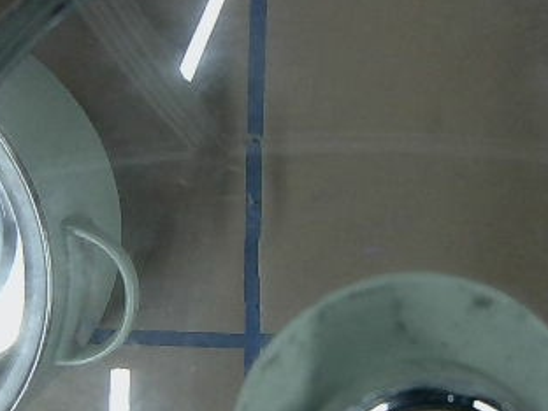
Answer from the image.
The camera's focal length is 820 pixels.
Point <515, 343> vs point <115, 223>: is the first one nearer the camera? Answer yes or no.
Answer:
Yes.
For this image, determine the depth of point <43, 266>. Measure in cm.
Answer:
40.0
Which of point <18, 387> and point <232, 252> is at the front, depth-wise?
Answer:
point <18, 387>
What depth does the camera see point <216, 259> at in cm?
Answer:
52.6
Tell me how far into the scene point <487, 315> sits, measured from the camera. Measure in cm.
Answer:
14.6
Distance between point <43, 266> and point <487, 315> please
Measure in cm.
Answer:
29.4
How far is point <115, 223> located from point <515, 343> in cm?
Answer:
36.5
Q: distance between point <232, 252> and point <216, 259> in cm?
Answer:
1.1
